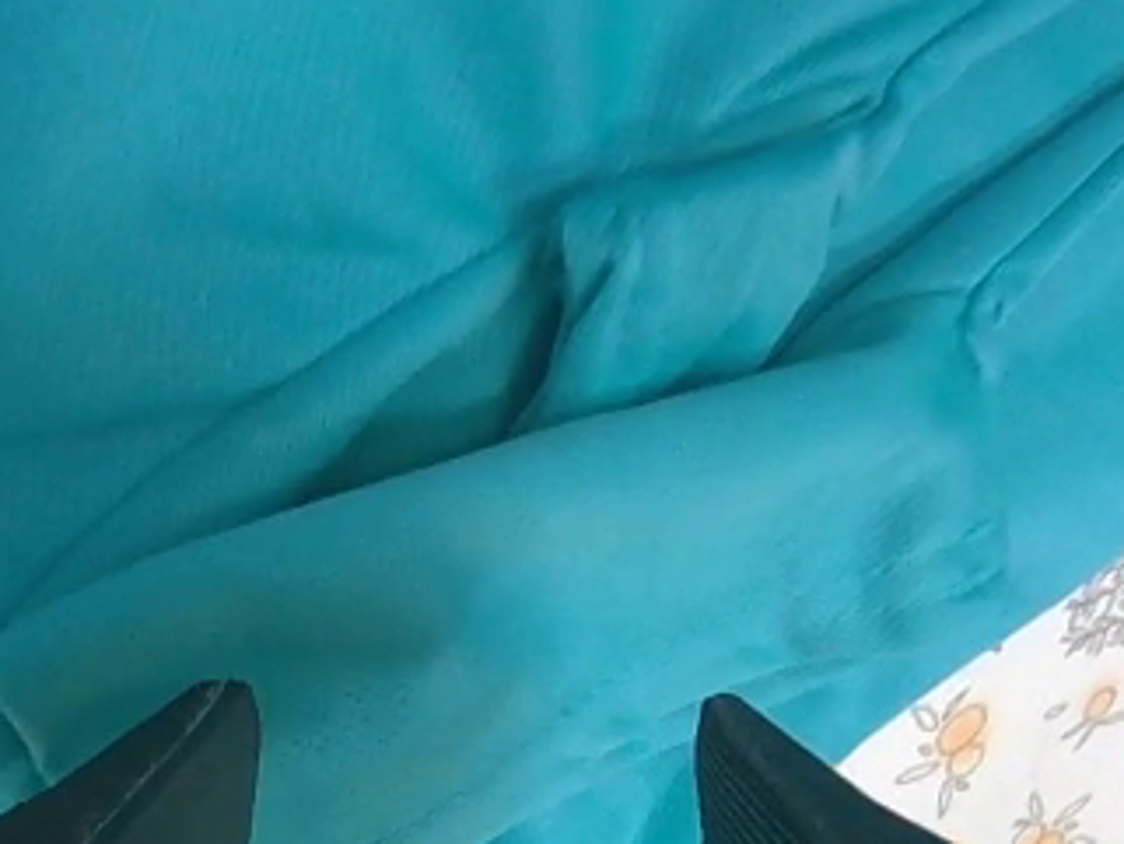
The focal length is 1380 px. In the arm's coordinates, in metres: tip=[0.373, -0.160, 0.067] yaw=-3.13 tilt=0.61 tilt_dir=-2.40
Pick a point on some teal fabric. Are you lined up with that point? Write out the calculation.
Teal fabric: pixel (484, 225)
Where the gripper would land if it went straight down: (383, 625)
Gap right in the picture: about 0.023 m
Gap up in the picture: about 0.041 m
Picture right, in the arm's axes = (cos(yaw), sin(yaw)) = (cos(-3.13), sin(-3.13)) = (-1.000, -0.012)
Picture up, in the arm's axes = (-sin(yaw), cos(yaw)) = (0.012, -1.000)
Move = gap right * picture right + gap up * picture up = 0.023 * (-1.000, -0.012) + 0.041 * (0.012, -1.000) = (-0.023, -0.041) m
Target = tip + move = (0.373, -0.160) + (-0.023, -0.041) = (0.350, -0.201) m
Length of the move = sqrt((-0.023)^2 + (-0.041)^2) = 0.047 m
Lined up (within 0.02 m)? 0.047 >= 0.02, so no
